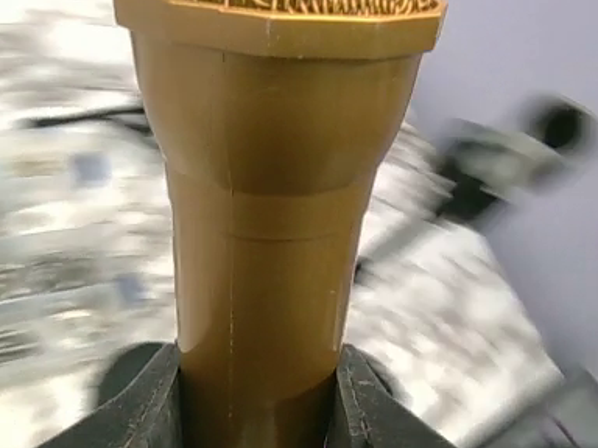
1. Need depth of the spot at (553, 73) from the camera. Reply in plain English.
Depth: 78.1 centimetres.
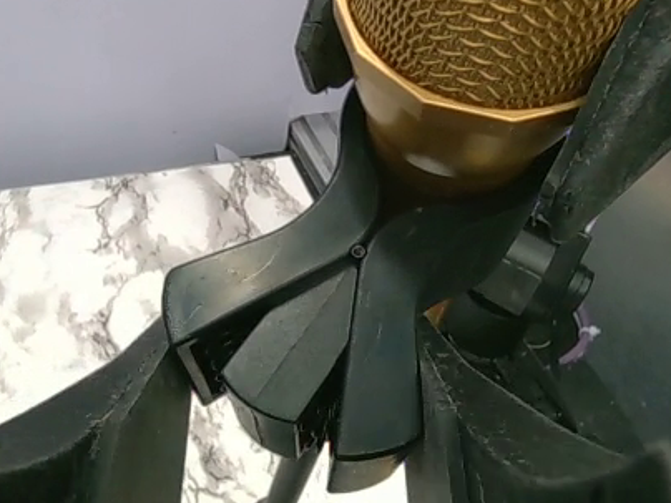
2. Need depth of the spot at (82, 68) from the camera. Reply in plain English.
Depth: 55.1 centimetres.
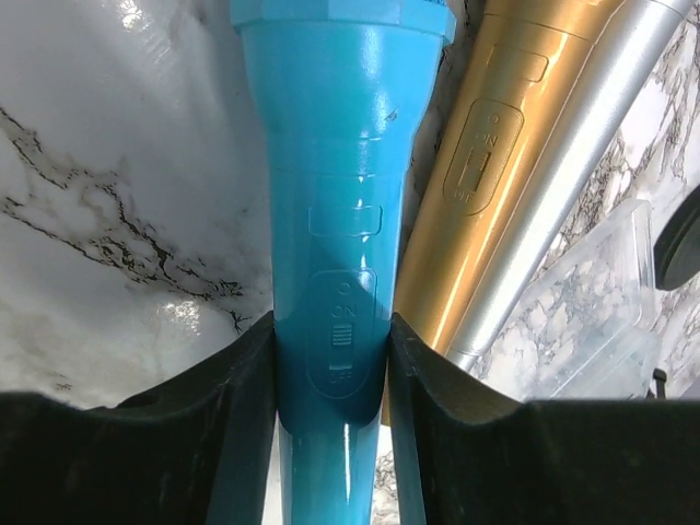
3. Need depth of the spot at (108, 405) from the camera. Reply in plain English.
Depth: 14.3 centimetres.
